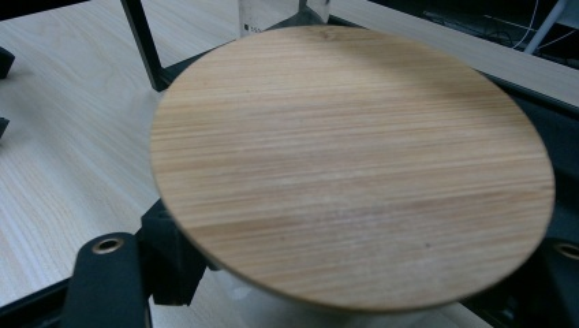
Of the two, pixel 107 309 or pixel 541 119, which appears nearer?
pixel 107 309

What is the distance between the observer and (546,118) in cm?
23.1

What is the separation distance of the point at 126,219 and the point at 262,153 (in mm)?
140

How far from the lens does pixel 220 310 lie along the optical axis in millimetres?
139

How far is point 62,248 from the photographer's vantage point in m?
0.156

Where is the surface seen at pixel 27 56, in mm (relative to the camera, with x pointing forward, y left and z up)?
(281, 249, 102)

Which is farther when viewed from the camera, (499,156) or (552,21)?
(552,21)

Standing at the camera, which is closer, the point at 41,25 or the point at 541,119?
the point at 541,119

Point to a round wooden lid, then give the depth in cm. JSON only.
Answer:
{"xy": [351, 167], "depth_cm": 6.5}

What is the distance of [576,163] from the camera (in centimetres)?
20.1

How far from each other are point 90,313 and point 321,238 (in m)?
0.044

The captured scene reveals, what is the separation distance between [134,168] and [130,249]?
0.141 meters

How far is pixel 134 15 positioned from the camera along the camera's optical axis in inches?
8.02

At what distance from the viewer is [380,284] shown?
0.050 meters

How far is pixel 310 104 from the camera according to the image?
2.99 inches

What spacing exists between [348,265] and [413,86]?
56mm

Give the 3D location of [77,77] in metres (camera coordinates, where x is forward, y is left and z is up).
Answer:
(0.262, 0.188, 0.077)

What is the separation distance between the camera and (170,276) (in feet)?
0.258
